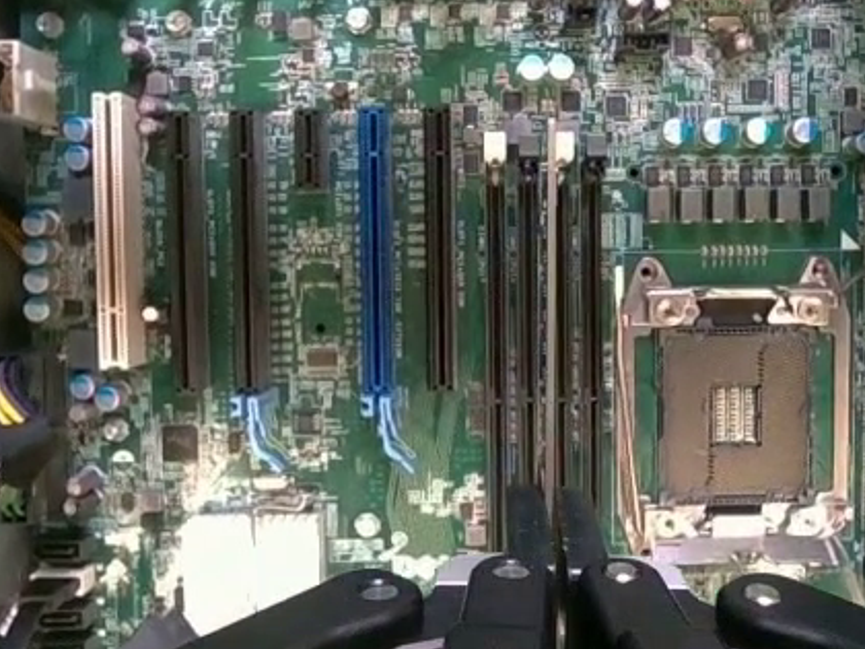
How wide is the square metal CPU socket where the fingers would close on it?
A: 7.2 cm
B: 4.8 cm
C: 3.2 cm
B: 4.8 cm
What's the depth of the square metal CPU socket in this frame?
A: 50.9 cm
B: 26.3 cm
B: 26.3 cm
